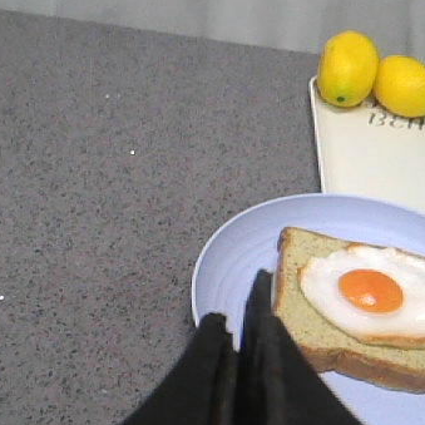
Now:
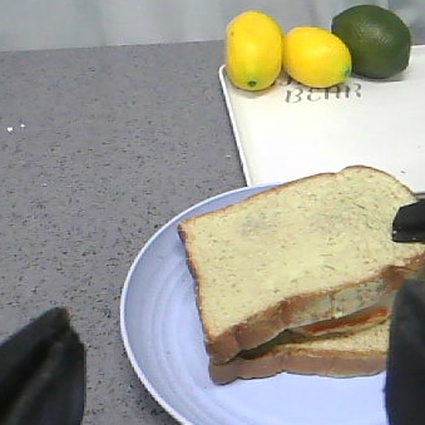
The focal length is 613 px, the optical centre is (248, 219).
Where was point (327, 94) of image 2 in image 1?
[410, 124]
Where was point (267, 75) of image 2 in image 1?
[356, 95]
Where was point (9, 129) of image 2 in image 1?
[106, 96]
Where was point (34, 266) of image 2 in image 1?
[113, 224]
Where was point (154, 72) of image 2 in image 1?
[247, 71]
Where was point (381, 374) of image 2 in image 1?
out of view
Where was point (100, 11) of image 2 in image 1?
[208, 5]
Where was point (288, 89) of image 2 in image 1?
[373, 112]
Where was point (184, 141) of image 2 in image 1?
[267, 140]
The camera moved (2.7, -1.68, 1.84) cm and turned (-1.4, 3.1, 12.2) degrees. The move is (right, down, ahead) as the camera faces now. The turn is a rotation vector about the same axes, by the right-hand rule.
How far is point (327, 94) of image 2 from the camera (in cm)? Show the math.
Same point in image 1: (410, 124)
Lens distortion: small
Without the rotation = (410, 124) rotated by (1.4, -3.1, -12.2) degrees = (351, 81)
Shift in x = 351 - 327 = 24 px
Pixels from centre = 351 - 248 = 103 px
Depth = (focal length * move right - pixels from centre * move ahead) / shift = (613 * 2.7 - 103 * 1.84) / 24 = (1655.1 - 189.52) / 24 = 1465.58 / 24 = 61.1 cm
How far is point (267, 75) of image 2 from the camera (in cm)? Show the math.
Same point in image 1: (356, 95)
Lens distortion: small
Without the rotation = (356, 95) rotated by (1.4, -3.1, -12.2) degrees = (293, 64)
Shift in x = 293 - 267 = 26 px
Pixels from centre = 293 - 248 = 45 px
Depth = (focal length * move right - pixels from centre * move ahead) / shift = (613 * 2.7 - 45 * 1.84) / 26 = (1655.1 - 82.8) / 26 = 1572.3 / 26 = 60.5 cm
